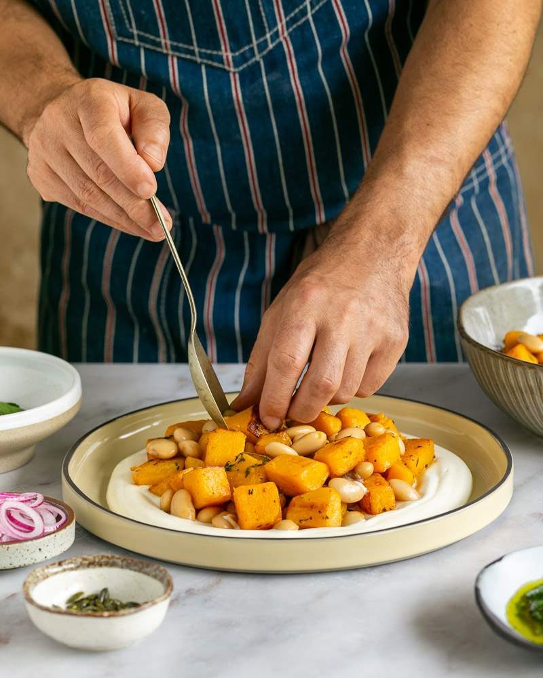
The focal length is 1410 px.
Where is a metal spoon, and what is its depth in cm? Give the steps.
Pixel: (193, 346)
Opposite edges: (155, 197), (222, 427)
Apparent size = √((222 − 155)² + (427 − 197)²) = 240 px
Physical size ≈ 18.0 cm
Distance from the camera = focal length × physical size ÷ apparent size = 1410 × 18.0 ÷ 240 = 105.8 cm
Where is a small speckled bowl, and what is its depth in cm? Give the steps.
Pixel: (90, 582)
Opposite edges: (25, 603), (170, 596)
Apparent size = √((170 − 25)² + (603 − 596)²) = 145 px
Physical size ≈ 8.6 cm
Distance from the camera = focal length × physical size ÷ apparent size = 1410 × 8.6 ÷ 145 = 83.6 cm
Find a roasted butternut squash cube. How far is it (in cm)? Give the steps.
Pixel: (296, 473)
Opposite edges: (266, 470), (327, 476)
Apparent size = √((327 − 266)² + (476 − 470)²) = 61 px
Physical size ≈ 4.2 cm
Distance from the camera = focal length × physical size ÷ apparent size = 1410 × 4.2 ÷ 61 = 97.1 cm
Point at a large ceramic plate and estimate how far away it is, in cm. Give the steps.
Pixel: (286, 548)
Opposite edges: (66, 500), (510, 493)
Apparent size = √((510 − 66)² + (500 − 493)²) = 444 px
Physical size ≈ 29.7 cm
Distance from the camera = focal length × physical size ÷ apparent size = 1410 × 29.7 ÷ 444 = 94.3 cm
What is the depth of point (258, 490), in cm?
93.6
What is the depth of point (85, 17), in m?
1.320
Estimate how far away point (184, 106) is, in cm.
133.1
